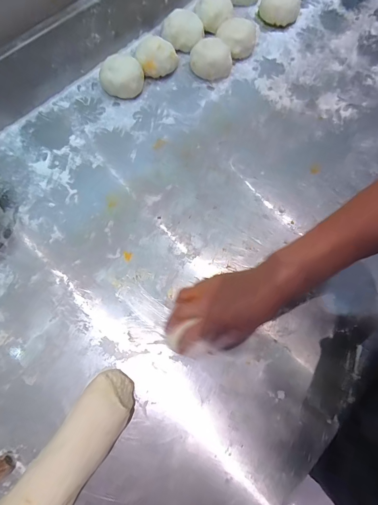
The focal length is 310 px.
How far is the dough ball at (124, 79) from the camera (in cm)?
53.1
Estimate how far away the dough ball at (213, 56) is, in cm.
55.0
